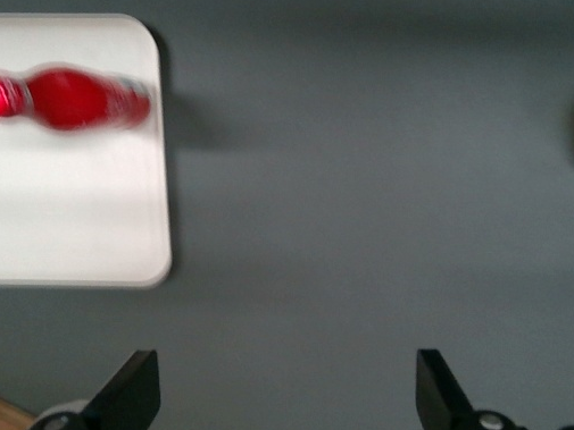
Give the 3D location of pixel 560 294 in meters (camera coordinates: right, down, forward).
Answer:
(0.297, 0.087, 0.459)

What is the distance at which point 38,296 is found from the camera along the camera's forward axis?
0.492 m

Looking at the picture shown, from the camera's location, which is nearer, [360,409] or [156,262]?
[156,262]

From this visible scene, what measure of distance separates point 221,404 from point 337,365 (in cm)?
14.2

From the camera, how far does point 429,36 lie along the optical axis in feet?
1.341

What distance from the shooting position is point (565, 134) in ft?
1.380

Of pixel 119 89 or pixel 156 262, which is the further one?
pixel 156 262

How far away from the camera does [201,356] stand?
49.8 centimetres

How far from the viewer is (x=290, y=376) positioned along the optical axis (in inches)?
19.61

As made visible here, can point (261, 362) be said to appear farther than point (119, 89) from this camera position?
Yes

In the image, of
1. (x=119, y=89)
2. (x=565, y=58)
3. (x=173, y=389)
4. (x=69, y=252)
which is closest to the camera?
(x=119, y=89)

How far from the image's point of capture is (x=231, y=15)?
0.415m

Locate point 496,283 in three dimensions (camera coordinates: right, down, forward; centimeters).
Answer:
(22.5, 7.4, 45.9)

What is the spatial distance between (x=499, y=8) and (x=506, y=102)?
3.49 inches

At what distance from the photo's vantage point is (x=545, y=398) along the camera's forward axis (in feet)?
1.601

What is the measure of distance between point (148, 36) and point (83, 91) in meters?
0.147

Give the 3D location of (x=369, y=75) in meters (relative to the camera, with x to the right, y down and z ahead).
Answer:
(0.081, -0.136, 0.420)

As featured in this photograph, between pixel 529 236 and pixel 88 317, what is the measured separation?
1.589 ft

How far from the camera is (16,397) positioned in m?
0.523

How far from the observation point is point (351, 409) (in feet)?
1.653

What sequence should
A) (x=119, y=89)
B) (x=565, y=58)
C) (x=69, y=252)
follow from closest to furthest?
(x=119, y=89) < (x=565, y=58) < (x=69, y=252)

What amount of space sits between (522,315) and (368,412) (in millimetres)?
205

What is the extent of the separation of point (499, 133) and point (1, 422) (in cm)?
61.9
